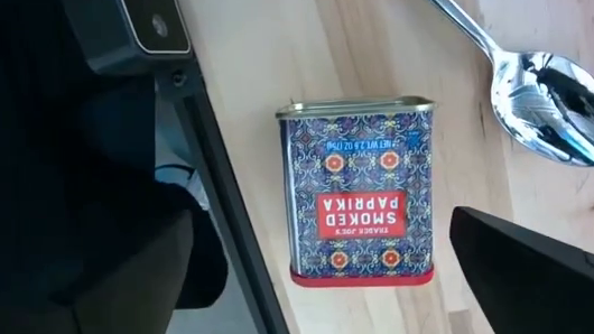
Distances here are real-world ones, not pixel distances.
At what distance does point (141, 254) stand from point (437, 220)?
0.163 metres

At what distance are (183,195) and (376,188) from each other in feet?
0.391

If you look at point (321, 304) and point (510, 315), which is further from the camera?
point (321, 304)

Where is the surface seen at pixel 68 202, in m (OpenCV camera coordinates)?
(-0.133, 0.021, 0.210)

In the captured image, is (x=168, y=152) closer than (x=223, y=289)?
Yes

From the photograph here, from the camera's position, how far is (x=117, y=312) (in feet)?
0.228

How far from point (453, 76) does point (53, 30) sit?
0.213 metres

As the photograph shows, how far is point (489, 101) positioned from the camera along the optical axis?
178 mm

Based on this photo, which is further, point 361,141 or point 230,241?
point 230,241

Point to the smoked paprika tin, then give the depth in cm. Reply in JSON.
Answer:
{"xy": [360, 192], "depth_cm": 15.3}

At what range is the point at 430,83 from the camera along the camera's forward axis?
180 mm

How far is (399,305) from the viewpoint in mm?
216

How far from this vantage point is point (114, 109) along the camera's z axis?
0.204 m

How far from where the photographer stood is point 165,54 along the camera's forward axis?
0.157m

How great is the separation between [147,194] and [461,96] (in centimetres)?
18.1

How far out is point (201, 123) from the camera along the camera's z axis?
200 mm

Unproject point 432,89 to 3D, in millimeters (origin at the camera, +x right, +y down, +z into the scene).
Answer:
(67, -39, 180)

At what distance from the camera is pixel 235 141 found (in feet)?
0.661
